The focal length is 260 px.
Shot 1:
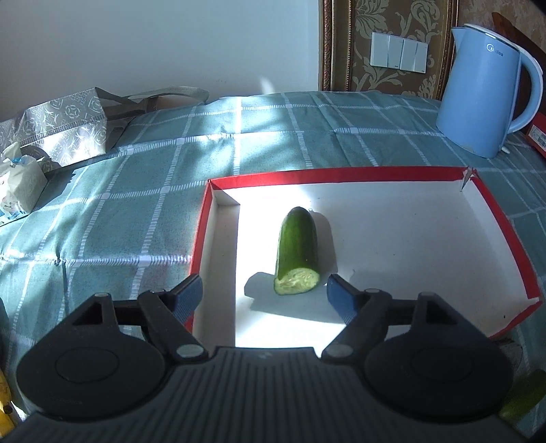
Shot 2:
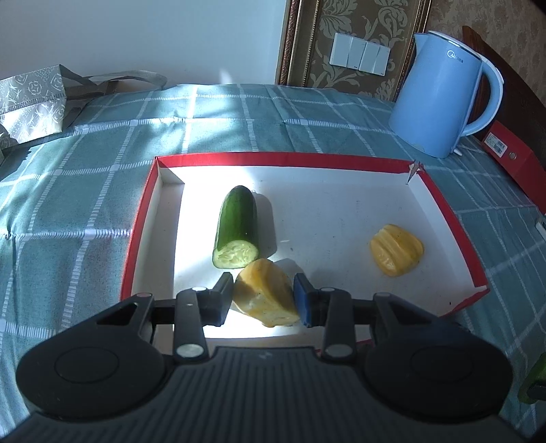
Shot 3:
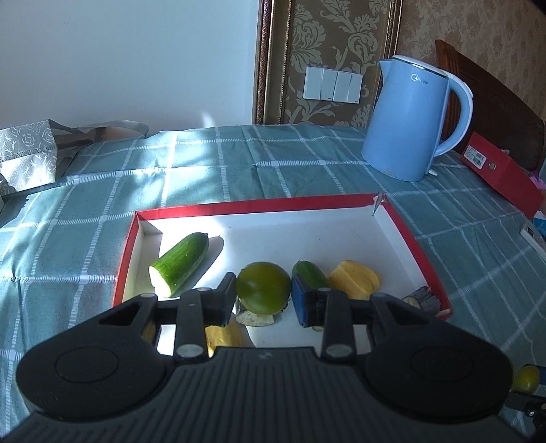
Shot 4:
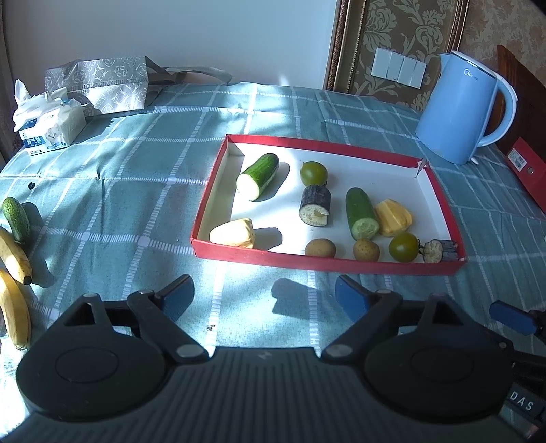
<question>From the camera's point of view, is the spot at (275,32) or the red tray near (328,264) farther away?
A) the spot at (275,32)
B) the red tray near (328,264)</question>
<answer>A)</answer>
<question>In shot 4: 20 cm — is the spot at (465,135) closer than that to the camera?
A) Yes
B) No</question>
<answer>B)</answer>
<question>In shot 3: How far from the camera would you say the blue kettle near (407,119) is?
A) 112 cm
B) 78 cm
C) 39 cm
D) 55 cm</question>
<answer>C)</answer>
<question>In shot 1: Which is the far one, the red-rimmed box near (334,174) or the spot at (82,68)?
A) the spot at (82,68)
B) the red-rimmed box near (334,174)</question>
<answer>A)</answer>
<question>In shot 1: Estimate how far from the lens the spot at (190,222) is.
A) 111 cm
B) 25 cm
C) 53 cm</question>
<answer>B)</answer>
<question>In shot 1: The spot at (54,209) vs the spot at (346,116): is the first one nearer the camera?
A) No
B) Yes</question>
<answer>B)</answer>
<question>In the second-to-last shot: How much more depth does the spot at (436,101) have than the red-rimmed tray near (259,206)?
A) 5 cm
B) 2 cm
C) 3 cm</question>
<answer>A)</answer>
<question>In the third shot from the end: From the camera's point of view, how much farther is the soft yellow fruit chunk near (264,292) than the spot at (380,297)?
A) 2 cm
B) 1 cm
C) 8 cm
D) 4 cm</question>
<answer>D)</answer>
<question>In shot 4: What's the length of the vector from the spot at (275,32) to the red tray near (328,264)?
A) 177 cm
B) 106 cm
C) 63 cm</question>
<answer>C)</answer>
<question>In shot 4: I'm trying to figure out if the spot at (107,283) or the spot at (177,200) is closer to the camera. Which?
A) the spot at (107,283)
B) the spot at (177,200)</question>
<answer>A)</answer>
